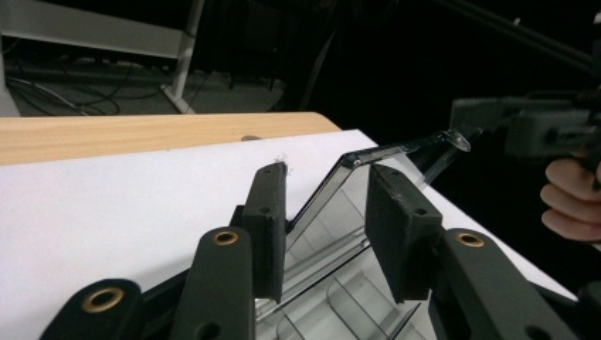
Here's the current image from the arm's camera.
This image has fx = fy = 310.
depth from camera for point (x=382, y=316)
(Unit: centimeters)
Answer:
26.5 centimeters.
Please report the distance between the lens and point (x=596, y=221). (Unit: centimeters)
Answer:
22.3 centimeters.
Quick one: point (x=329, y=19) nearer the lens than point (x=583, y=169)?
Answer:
No.
